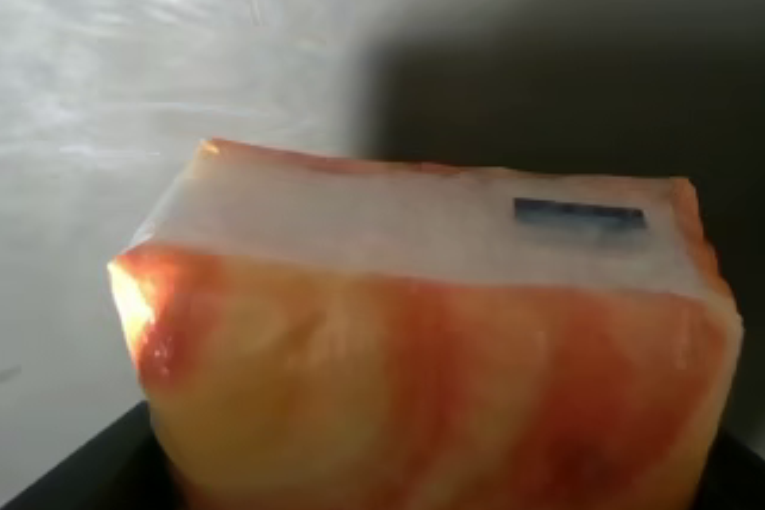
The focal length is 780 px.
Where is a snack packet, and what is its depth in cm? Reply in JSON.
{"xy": [437, 339], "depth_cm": 6.3}
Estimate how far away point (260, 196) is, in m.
0.08
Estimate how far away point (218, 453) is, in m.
0.07
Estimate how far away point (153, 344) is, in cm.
6.7
